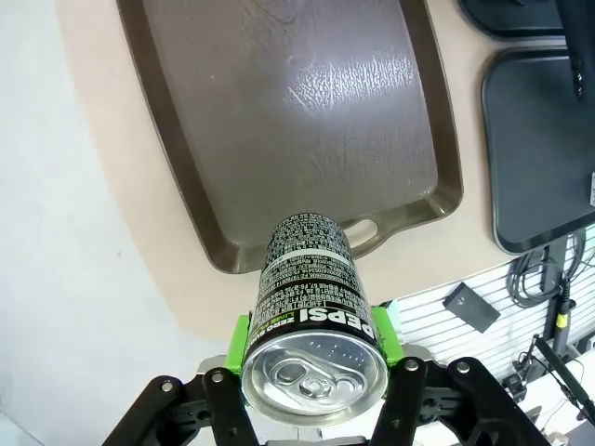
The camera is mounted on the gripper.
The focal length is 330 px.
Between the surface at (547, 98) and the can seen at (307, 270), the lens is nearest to the can seen at (307, 270).
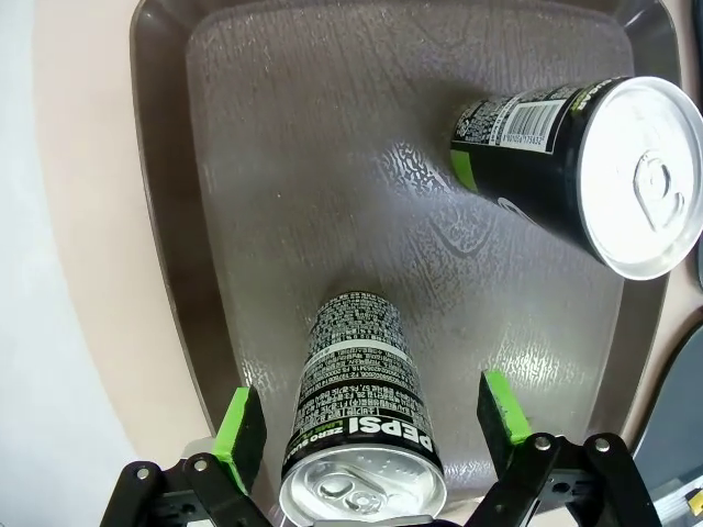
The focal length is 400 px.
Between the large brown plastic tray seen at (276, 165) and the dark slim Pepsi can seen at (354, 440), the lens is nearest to the dark slim Pepsi can.
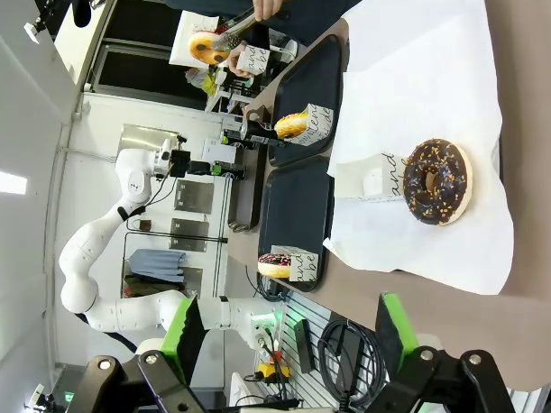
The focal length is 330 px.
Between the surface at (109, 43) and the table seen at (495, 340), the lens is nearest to the table seen at (495, 340).
